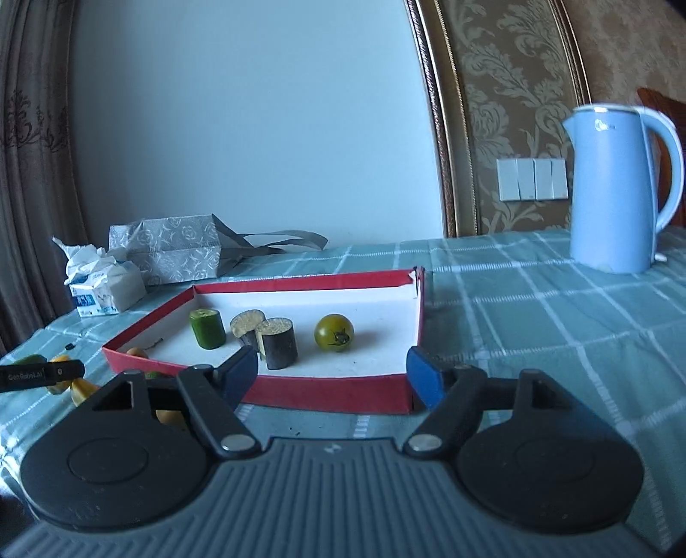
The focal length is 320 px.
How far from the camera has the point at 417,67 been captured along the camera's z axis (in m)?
0.62

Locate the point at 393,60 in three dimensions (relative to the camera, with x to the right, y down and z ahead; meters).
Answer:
(0.149, -0.502, 0.625)

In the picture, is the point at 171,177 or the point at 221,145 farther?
the point at 171,177

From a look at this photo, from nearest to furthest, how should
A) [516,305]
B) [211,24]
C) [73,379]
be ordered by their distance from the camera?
[73,379]
[516,305]
[211,24]

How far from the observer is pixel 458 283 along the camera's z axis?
38.2 cm

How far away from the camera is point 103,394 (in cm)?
6.6

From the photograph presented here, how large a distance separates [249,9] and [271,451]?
981 millimetres

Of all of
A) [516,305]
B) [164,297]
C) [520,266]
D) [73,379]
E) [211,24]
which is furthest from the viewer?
[211,24]

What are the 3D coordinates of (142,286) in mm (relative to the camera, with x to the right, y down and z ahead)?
(-362, 24, 539)

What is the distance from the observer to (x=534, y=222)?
0.60 metres

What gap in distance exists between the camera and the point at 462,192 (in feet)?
2.01

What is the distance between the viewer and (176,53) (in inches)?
28.24

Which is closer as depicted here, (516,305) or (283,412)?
(283,412)

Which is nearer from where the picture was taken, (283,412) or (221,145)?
(283,412)

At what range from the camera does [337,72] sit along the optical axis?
66.5 centimetres

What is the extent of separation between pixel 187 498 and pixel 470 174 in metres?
0.69

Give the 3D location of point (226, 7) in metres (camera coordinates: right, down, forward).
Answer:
(-0.300, -0.764, 0.641)

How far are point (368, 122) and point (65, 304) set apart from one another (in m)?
1.12

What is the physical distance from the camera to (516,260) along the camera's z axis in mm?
414

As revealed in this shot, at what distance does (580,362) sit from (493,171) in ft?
1.68

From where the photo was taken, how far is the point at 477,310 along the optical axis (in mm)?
308

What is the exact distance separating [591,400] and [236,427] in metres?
0.23

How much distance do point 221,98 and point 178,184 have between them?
0.28 m
